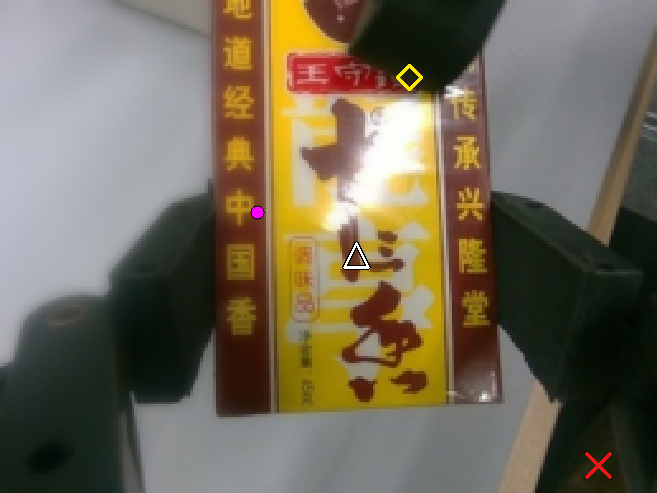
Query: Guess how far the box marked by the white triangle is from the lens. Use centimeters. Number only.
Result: 8.3
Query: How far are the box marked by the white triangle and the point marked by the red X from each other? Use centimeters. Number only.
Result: 18.4
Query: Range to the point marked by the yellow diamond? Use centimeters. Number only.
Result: 8.6
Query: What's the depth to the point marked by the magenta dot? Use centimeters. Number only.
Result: 8.2
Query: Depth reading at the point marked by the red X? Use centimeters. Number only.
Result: 19.4
